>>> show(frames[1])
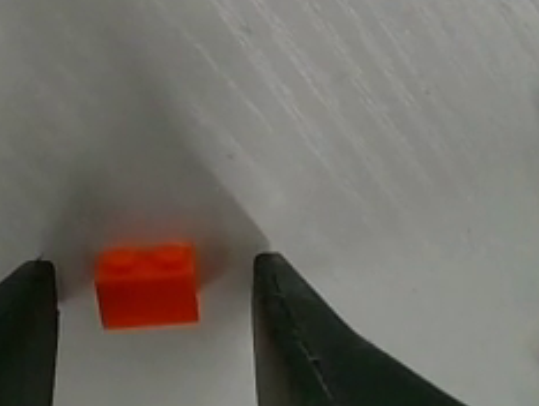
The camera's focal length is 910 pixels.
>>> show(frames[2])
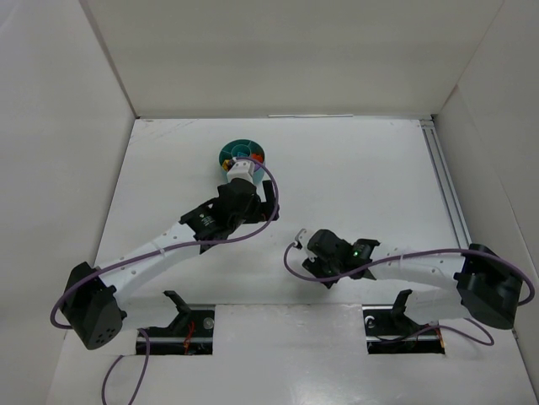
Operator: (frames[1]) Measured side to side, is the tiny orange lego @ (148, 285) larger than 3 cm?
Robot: No
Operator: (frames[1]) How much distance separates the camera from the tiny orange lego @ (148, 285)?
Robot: Approx. 14.5 cm
